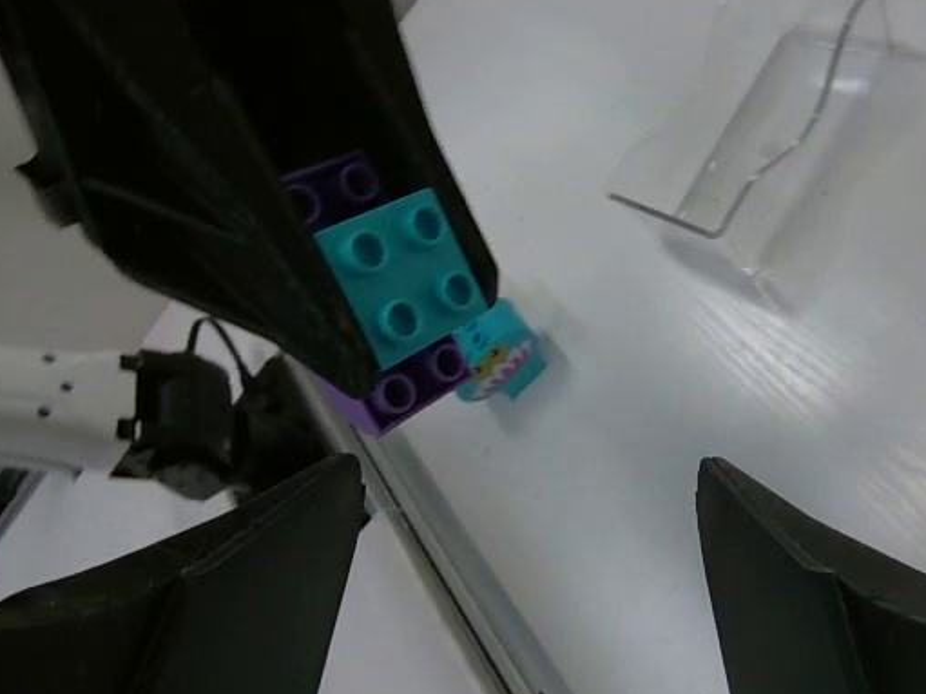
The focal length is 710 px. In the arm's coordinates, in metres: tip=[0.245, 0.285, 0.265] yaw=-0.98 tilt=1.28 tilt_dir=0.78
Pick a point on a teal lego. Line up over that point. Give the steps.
Teal lego: at (399, 265)
Where the gripper would land: (819, 568)
Offset right in the image ≈ -0.021 m
Offset up in the image ≈ 0.044 m
Image right, in the arm's axes = (cos(yaw), sin(yaw)) = (cos(-0.98), sin(-0.98)) = (0.557, -0.830)
Image up, in the arm's axes = (-sin(yaw), cos(yaw)) = (0.830, 0.557)
Move = offset right × image right + offset up × image up = -0.021 × (0.557, -0.830) + 0.044 × (0.830, 0.557) = (0.025, 0.042) m
Goal = tip + move = (0.245, 0.285) + (0.025, 0.042) = (0.270, 0.327) m
Length of the move = √(0.025² + 0.042²) = 0.049 m
Lined up already (within 0.02 m)? 0.049 ≥ 0.02, so no
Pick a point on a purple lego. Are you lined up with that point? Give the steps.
Purple lego: at (435, 370)
Where the gripper would land: (819, 568)
Offset right in the image ≈ -0.027 m
Offset up in the image ≈ 0.028 m
Image right, in the arm's axes = (cos(yaw), sin(yaw)) = (cos(-0.98), sin(-0.98)) = (0.557, -0.830)
Image up, in the arm's axes = (-sin(yaw), cos(yaw)) = (0.830, 0.557)
Move = offset right × image right + offset up × image up = -0.027 × (0.557, -0.830) + 0.028 × (0.830, 0.557) = (0.008, 0.038) m
Goal = tip + move = (0.245, 0.285) + (0.008, 0.038) = (0.253, 0.323) m
Length of the move = √(0.008² + 0.038²) = 0.039 m
Lined up (within 0.02 m)? 0.039 ≥ 0.02, so no
